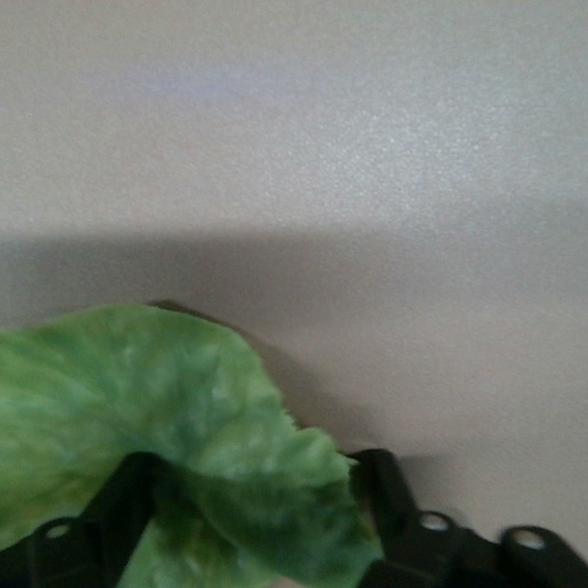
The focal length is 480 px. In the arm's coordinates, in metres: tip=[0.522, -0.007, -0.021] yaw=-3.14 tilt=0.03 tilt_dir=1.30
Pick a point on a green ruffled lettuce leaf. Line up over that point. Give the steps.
Green ruffled lettuce leaf: pixel (47, 404)
Where the gripper would land: (261, 468)
Error right in the image ≈ -0.058 m
Error up in the image ≈ 0.034 m
Image right, in the arm's axes = (cos(yaw), sin(yaw)) = (cos(-3.14), sin(-3.14)) = (-1.000, -0.002)
Image up, in the arm's axes = (-sin(yaw), cos(yaw)) = (0.002, -1.000)
Move = error right · image right + error up · image up = -0.058 · (-1.000, -0.002) + 0.034 · (0.002, -1.000) = (0.058, -0.034) m
Goal = tip + move = (0.522, -0.007) + (0.058, -0.034) = (0.580, -0.041) m
Distance to move = √(0.058² + (-0.034)²) = 0.067 m
Lined up before moving (within 0.02 m)? 0.067 ≥ 0.02, so no
